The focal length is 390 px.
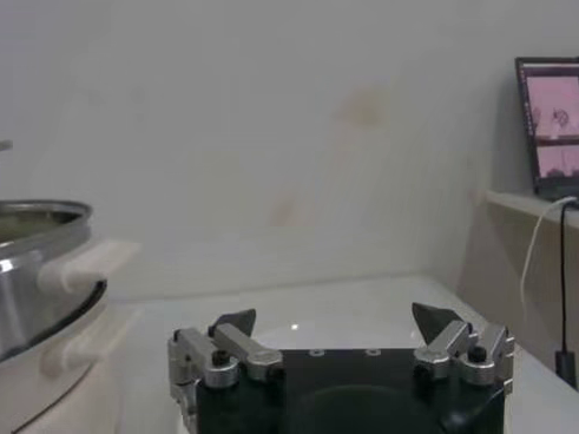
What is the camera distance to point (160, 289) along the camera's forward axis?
27.59 inches

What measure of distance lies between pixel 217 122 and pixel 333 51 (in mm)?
229

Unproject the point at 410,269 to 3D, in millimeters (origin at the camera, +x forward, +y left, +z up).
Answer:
(755, -242, -104)

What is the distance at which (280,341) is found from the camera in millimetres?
522

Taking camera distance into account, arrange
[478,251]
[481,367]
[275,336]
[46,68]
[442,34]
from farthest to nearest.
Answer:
[478,251], [442,34], [46,68], [275,336], [481,367]

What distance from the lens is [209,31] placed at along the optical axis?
629 mm

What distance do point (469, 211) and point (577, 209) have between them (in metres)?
0.222

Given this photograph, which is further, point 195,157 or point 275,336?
point 195,157

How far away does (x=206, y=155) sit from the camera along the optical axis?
0.667 m

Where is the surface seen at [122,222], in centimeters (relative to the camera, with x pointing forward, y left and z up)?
(67.2, 28.0, -0.9)

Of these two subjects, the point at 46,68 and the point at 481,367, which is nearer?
the point at 481,367

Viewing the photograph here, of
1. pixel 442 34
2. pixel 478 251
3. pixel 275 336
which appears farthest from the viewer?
pixel 478 251

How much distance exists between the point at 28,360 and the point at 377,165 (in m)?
0.584

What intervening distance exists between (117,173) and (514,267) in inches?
31.07

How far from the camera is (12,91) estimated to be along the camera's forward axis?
61.6cm

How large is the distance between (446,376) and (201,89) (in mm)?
605

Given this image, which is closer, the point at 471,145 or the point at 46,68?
the point at 46,68

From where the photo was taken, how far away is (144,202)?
670 mm

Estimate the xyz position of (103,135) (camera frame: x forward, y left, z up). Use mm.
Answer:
(642, 296, 130)

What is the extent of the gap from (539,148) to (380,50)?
1.085 ft

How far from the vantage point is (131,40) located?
619 millimetres

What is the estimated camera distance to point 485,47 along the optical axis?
690 mm

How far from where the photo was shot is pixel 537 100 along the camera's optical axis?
67.1 cm
